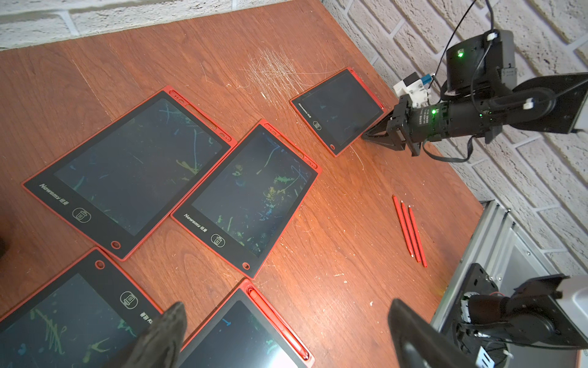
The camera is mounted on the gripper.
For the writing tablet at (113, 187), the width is 6 in.
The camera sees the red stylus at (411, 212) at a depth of 17 in.
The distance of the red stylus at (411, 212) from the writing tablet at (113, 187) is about 20 in.
